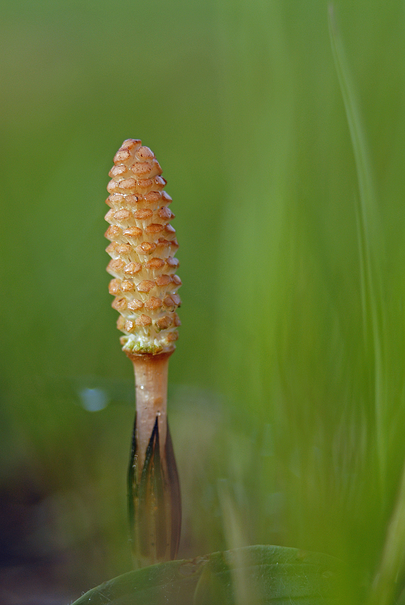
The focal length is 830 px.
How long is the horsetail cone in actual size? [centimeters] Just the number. 6.2
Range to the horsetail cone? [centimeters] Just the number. 12.3
